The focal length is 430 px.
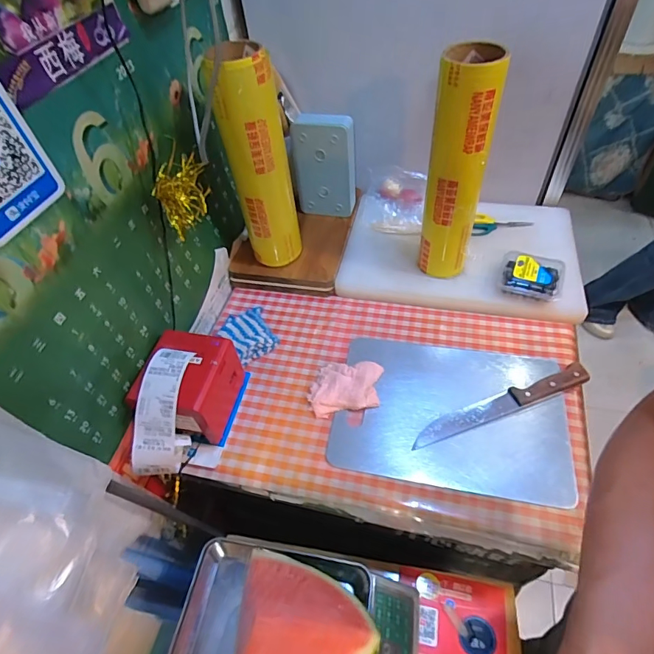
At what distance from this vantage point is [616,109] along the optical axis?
1.992 m

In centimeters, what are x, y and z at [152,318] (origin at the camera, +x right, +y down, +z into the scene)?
(-26.9, -1.4, 65.3)

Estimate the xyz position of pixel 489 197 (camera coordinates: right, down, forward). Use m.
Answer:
(0.367, -0.291, 0.959)

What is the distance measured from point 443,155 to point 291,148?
360 mm

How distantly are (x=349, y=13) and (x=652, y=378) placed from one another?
5.203 feet

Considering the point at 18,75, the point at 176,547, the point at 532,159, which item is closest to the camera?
the point at 18,75

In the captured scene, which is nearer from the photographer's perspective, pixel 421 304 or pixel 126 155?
pixel 126 155

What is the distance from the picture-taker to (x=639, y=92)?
192.9 centimetres

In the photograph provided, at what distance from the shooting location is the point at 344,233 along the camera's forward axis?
93.5 cm

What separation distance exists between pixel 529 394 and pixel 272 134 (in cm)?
57.0

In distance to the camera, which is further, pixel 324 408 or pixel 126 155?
pixel 324 408

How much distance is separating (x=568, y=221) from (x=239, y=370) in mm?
748

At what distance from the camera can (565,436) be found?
24.30 inches

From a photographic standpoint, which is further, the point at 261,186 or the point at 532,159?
the point at 532,159

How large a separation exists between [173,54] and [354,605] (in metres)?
0.795

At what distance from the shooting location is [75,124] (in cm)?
49.9

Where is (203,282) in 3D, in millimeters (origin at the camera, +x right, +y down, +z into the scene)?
(-229, -83, 787)

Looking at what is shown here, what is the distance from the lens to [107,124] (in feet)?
1.774

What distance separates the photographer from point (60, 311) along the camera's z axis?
49.1 centimetres

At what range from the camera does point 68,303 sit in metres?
0.502

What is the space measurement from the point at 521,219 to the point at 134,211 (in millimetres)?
753

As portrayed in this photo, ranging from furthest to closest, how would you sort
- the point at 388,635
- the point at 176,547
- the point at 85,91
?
the point at 176,547 → the point at 388,635 → the point at 85,91

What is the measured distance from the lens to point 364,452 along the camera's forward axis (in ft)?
2.072
